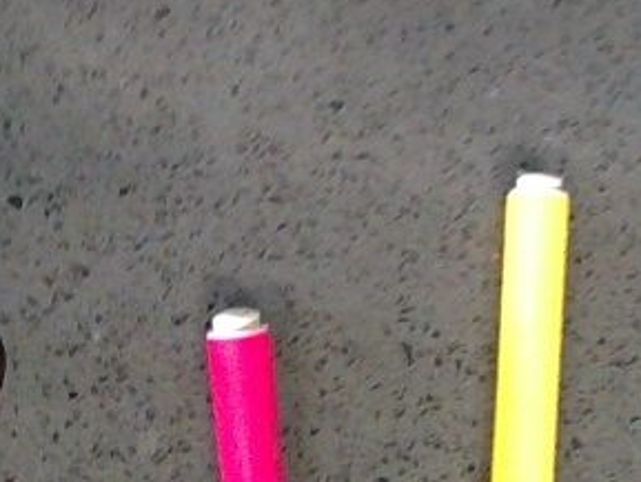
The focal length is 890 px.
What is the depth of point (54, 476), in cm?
20.5
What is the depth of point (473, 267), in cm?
22.5
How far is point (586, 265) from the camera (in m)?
0.23
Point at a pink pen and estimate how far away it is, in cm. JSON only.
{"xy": [240, 340], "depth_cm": 20.2}
